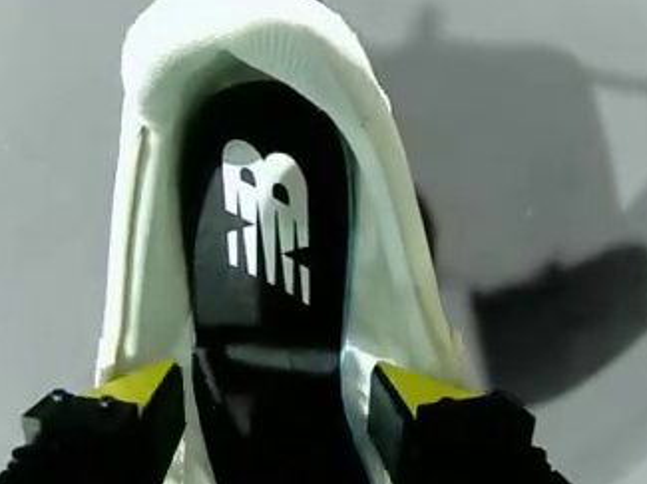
Say the depth of the surface at x=399, y=26.
Approximately 17.4 cm

How far is the surface at x=592, y=363 from me, looking through this camera?
Approximately 20.4 cm

Where along the depth axis is the surface at x=592, y=331, counting from the camera?
Approximately 20.0 cm

what depth is the surface at x=532, y=267 at
Approximately 19.3 cm

Please report the distance between the lens and the surface at x=566, y=303.
Approximately 19.7 cm

From the camera, how far is the surface at x=456, y=224?
Approximately 18.8 cm

In this picture, how far from the camera is the surface at x=534, y=66?
Approximately 17.8 cm

